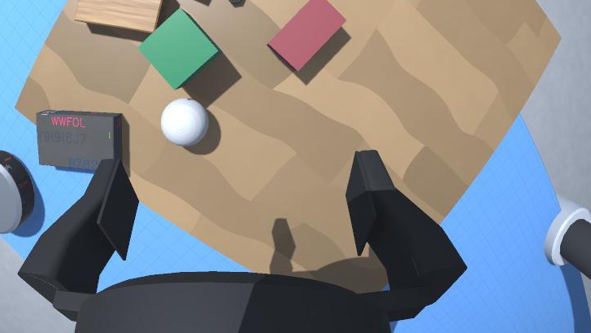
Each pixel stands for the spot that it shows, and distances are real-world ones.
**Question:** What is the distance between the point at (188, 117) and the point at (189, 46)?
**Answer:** 0.05 m.

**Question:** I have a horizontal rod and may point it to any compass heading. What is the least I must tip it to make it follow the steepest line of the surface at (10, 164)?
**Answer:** 90 deg.

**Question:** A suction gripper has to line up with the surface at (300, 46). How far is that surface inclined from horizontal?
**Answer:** 0 deg.

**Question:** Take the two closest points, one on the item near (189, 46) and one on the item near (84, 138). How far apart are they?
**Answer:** 0.06 m.

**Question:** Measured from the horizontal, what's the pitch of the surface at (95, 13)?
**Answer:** 0 deg.

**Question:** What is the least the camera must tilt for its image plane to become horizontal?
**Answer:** 19 deg.

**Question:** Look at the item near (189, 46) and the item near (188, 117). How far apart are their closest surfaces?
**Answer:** 0.01 m.

